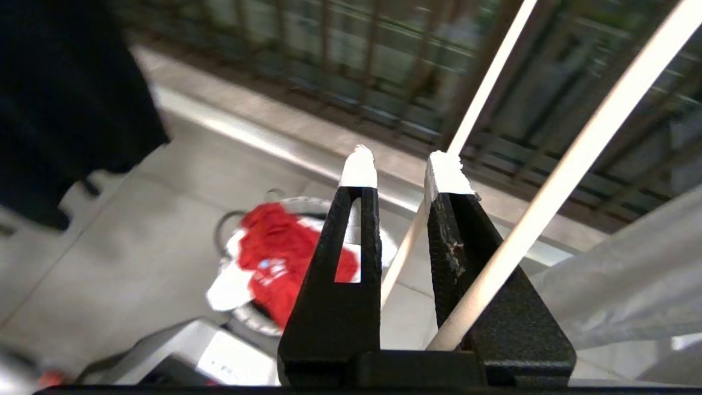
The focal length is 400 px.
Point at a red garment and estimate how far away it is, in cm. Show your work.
Position in the image: (278, 243)
Edge pixels: (254, 298), (286, 212)
Span in the image = √((286 − 254)² + (298 − 212)²) = 92 px
Real span ≈ 22.2 cm
Distance from the camera = focal length × real span ÷ span in the image = 400 × 22.2 ÷ 92 = 96.5 cm
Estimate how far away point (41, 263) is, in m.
1.251
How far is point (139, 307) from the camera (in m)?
1.218
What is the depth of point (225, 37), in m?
1.206
